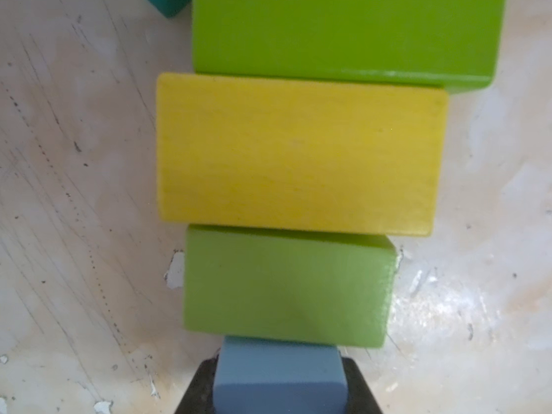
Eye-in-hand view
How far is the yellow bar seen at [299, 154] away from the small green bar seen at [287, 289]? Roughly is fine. They're about 29 millimetres apart.
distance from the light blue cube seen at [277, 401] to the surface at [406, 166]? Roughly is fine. 54 millimetres
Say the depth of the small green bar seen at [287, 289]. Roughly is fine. I'd estimate 77 millimetres.
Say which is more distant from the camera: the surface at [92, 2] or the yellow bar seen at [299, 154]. Looks like the surface at [92, 2].
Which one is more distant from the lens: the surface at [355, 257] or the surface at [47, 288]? The surface at [47, 288] is the farther one.
